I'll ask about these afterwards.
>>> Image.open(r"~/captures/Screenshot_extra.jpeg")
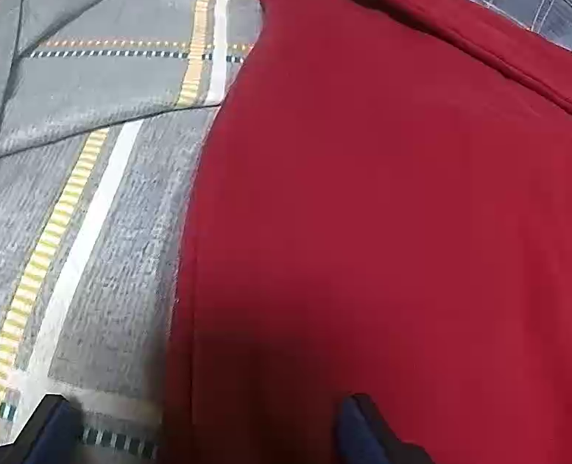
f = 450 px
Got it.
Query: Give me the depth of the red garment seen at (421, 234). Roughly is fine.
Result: 175 millimeters
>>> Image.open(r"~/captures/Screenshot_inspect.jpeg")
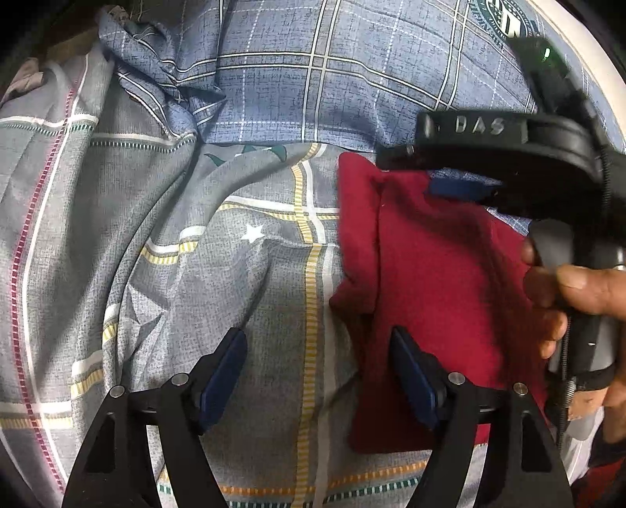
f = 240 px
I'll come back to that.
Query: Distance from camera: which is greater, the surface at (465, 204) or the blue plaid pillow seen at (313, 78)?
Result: the blue plaid pillow seen at (313, 78)
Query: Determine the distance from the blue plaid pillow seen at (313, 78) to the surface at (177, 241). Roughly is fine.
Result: 218 millimeters
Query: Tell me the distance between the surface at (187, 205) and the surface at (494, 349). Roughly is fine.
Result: 222 millimeters
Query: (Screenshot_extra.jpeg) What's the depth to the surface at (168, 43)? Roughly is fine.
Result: 204 millimeters
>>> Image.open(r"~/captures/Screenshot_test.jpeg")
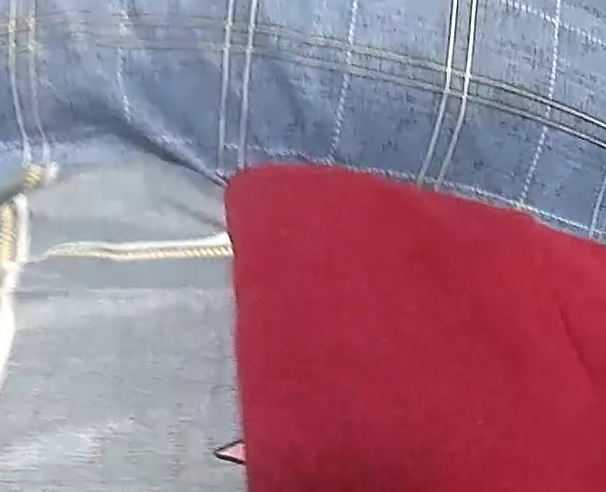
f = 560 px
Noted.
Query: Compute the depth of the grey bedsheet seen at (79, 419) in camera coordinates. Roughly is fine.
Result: 197 millimeters
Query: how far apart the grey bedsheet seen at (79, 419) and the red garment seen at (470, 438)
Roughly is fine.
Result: 143 millimeters
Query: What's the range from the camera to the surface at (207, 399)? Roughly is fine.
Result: 215 millimeters
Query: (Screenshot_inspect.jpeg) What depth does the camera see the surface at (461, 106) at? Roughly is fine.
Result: 210 millimeters
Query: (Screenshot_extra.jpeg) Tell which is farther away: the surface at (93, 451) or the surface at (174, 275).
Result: the surface at (174, 275)
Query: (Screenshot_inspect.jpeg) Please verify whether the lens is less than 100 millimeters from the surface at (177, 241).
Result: no
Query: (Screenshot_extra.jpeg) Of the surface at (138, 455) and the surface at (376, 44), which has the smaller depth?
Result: the surface at (138, 455)
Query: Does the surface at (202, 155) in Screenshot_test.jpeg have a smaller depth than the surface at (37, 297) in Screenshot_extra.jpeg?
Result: no
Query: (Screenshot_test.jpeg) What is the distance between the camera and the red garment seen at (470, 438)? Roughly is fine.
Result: 140 millimeters
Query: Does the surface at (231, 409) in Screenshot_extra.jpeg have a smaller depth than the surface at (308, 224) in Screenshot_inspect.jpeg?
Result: yes
